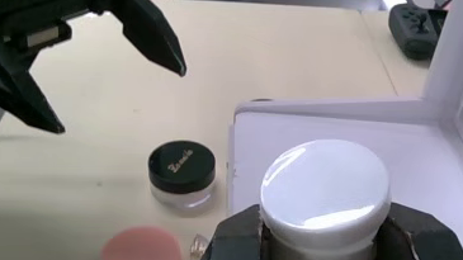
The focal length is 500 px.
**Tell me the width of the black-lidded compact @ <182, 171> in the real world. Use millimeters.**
50 mm

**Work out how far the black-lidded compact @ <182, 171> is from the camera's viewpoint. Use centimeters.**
37.9 cm

